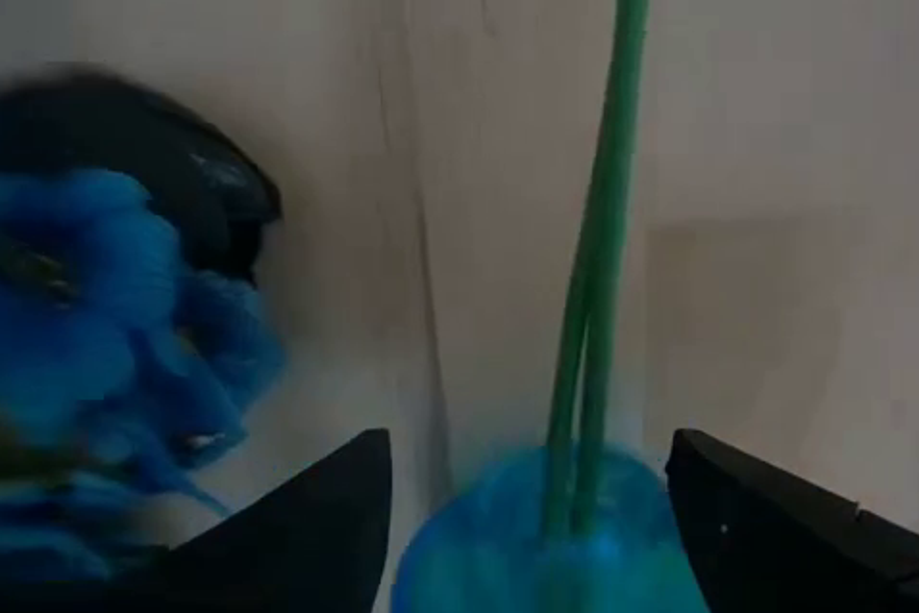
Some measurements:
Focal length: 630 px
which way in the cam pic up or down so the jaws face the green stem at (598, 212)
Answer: Up.
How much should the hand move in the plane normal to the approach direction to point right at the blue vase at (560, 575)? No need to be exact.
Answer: Right 0.01 m / down 0.03 m.
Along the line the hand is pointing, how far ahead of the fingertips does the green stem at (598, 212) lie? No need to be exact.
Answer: About 0.03 m.
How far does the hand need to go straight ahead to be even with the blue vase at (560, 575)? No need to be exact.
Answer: About 0.01 m.
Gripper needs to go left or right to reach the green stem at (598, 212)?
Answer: Right.
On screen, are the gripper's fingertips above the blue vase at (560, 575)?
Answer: Yes.
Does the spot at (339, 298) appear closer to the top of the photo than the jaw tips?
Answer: Yes.
